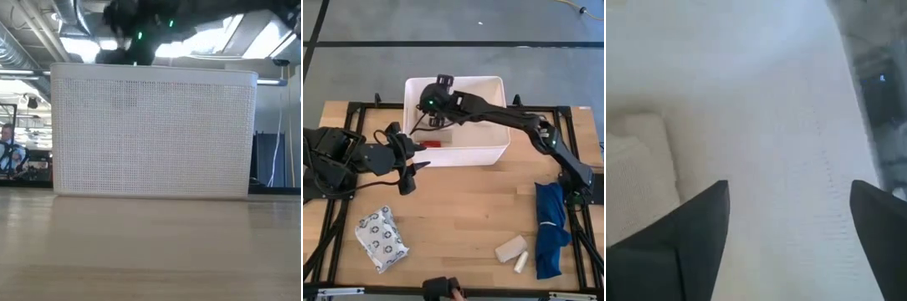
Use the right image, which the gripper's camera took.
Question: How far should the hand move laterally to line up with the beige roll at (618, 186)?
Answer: Close to 12.6 centimetres left.

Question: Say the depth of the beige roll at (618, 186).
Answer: Estimated at 21.9 centimetres.

